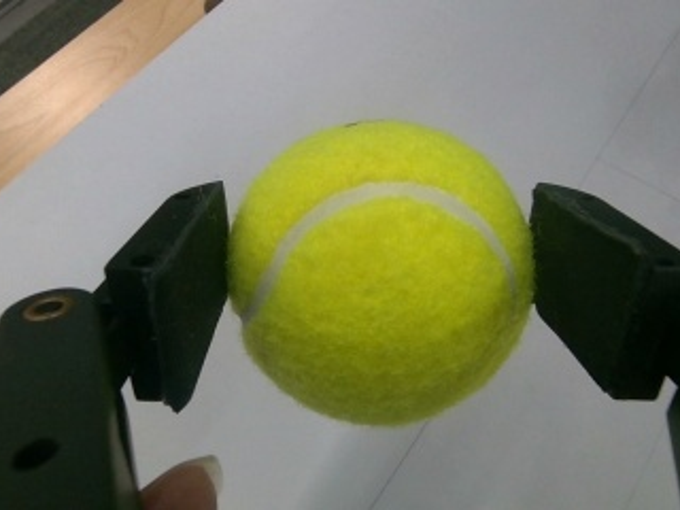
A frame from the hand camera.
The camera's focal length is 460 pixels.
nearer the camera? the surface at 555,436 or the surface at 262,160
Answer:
the surface at 555,436
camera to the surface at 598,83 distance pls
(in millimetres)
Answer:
307 mm
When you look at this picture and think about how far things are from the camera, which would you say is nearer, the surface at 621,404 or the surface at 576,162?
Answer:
the surface at 621,404
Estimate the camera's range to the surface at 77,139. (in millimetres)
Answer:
317 mm
